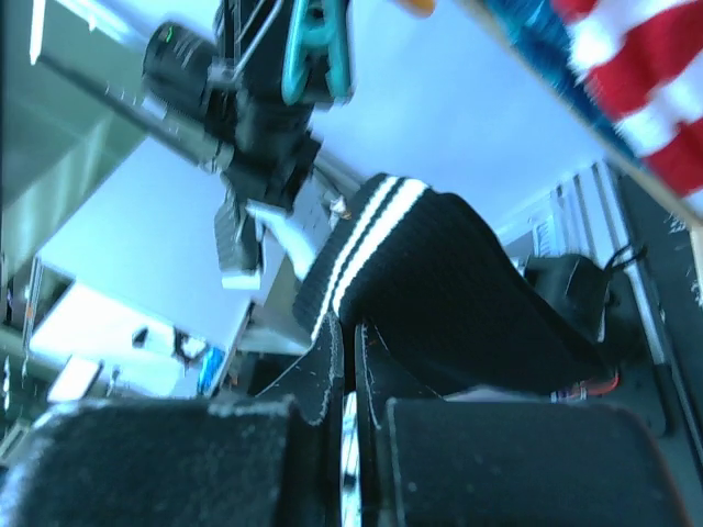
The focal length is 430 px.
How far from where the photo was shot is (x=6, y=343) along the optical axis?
3.96 m

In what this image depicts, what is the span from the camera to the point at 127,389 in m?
2.67

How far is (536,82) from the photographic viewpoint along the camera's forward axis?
0.57 metres

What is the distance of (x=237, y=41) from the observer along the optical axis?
227mm

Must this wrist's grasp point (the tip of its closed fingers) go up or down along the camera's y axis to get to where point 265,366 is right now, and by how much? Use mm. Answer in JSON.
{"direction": "down", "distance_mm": 580}

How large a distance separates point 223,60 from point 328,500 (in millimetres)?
257

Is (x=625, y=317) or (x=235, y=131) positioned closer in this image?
(x=235, y=131)

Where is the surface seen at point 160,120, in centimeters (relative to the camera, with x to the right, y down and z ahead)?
(-26.9, -20.4, 59.0)

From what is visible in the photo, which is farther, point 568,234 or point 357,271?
point 568,234

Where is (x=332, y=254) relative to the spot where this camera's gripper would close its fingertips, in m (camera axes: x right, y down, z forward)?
(-0.007, -0.024, 0.006)

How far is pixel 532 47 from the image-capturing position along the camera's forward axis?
307 mm

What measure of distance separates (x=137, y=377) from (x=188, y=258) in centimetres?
113.7

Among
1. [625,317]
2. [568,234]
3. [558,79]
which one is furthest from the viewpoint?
[568,234]

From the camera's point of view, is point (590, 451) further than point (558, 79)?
No

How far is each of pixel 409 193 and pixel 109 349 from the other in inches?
117.93

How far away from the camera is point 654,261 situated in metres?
0.48

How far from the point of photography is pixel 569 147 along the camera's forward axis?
0.63 metres

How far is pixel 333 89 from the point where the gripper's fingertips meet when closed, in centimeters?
13.8

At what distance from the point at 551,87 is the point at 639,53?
223 millimetres

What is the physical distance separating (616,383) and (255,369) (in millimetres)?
2380

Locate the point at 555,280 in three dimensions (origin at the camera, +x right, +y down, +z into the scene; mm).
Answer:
(184, 11, 396)

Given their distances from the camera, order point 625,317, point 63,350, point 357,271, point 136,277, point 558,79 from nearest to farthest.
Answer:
point 357,271, point 558,79, point 625,317, point 136,277, point 63,350

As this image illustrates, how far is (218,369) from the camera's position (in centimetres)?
199.7

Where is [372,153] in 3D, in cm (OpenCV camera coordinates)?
(2.7, -18.5, 69.0)

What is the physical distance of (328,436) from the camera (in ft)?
0.15

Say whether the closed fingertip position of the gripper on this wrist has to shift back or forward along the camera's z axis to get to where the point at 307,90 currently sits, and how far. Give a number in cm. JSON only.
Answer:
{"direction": "forward", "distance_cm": 7.3}

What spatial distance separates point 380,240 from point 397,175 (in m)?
0.60
